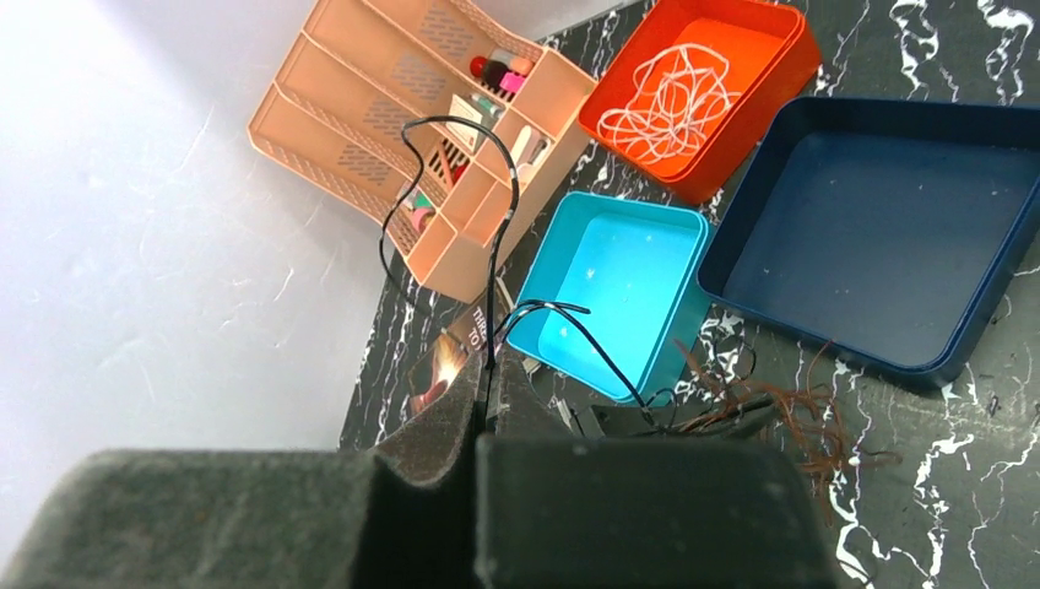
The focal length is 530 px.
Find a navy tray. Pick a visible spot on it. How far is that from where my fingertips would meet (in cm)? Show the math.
Where the fingertips would meet: pixel (492, 363), depth: about 14.9 cm
Navy tray: pixel (876, 233), depth: about 41.6 cm
Forward = object depth - fingertip depth = 41.6 - 14.9 = 26.7 cm
Right of the fingertips: about 28.9 cm
Down from the fingertips: about -7.0 cm
Total distance = sqrt(forward^2 + right^2 + down^2) = sqrt(26.7^2 + 28.9^2 + (-7.0)^2) = 40.0 cm
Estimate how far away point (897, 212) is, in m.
0.41
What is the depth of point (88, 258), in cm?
66.1
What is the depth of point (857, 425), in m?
0.39
